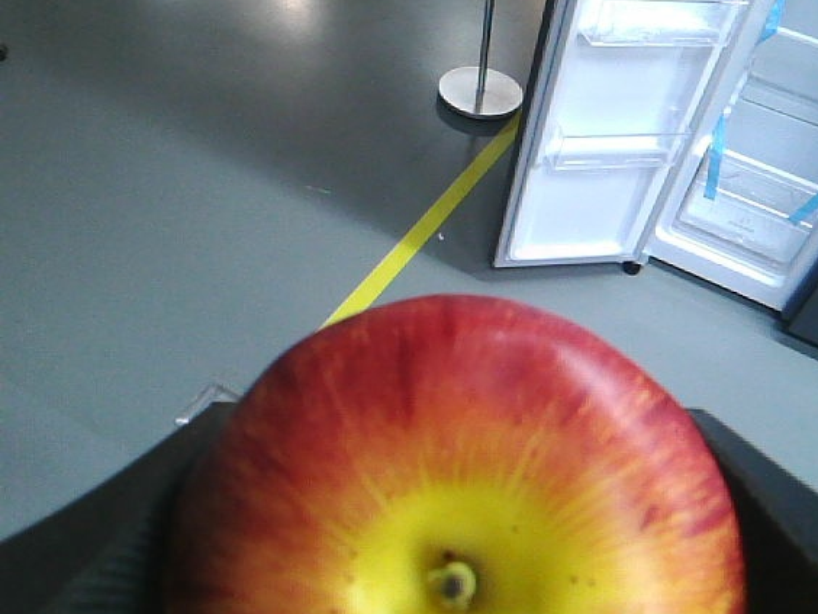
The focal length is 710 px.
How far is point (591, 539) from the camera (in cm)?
8.2
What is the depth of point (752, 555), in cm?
8.8
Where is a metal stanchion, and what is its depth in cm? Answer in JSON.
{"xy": [482, 92], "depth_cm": 225.2}
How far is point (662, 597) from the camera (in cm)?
8.0
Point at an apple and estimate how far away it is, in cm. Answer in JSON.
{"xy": [453, 472], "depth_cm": 8.4}
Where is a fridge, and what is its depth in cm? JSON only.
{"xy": [723, 99], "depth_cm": 149.8}
